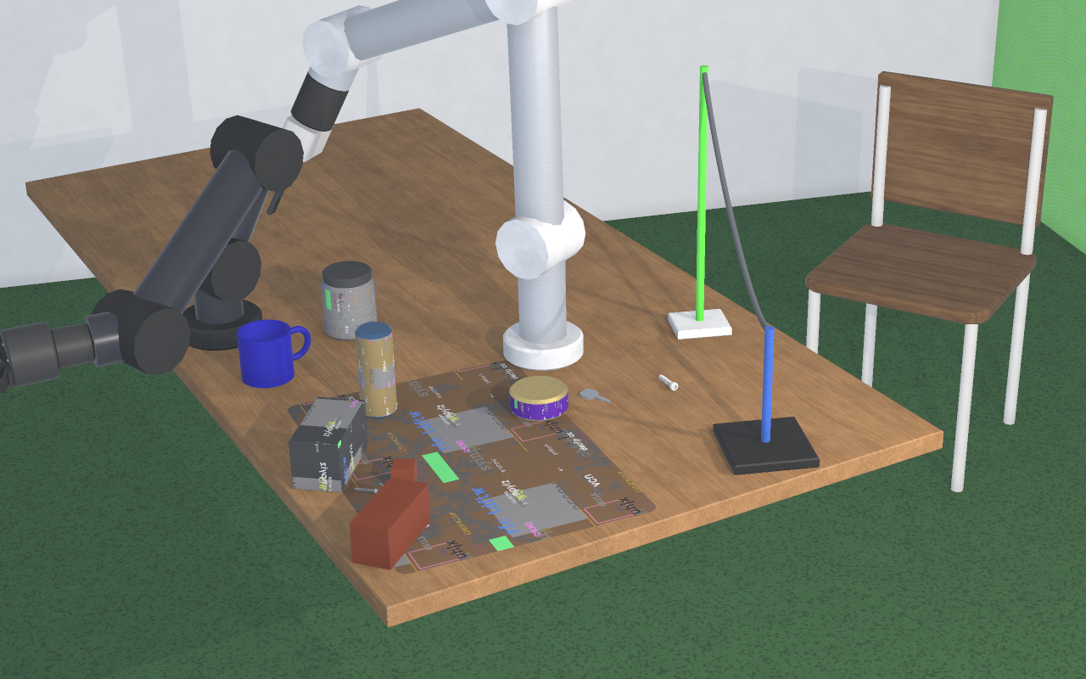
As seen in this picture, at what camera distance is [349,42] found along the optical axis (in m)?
2.788

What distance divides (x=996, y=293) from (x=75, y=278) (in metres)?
2.802

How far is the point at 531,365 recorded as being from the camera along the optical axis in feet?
8.838

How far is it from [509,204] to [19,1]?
231.9 cm

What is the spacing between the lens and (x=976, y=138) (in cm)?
421.8

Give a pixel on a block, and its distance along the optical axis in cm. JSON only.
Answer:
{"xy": [404, 468], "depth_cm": 237.5}

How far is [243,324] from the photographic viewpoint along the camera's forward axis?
2.791 metres

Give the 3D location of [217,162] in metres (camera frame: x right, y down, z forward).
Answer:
(-0.511, -0.278, 2.792)

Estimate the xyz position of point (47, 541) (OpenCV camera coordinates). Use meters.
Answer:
(-1.128, 0.460, 4.046)

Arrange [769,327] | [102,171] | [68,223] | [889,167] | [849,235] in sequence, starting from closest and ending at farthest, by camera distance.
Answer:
[769,327] → [68,223] → [102,171] → [889,167] → [849,235]

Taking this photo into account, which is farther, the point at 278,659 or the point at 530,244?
the point at 278,659

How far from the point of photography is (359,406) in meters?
2.449

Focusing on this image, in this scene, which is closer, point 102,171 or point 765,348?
point 765,348

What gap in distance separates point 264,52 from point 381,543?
10.847ft

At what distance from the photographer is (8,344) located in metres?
2.480

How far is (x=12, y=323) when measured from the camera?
5.125 meters

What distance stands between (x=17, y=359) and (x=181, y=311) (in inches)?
9.87

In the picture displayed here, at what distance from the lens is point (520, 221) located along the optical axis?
2.611 m
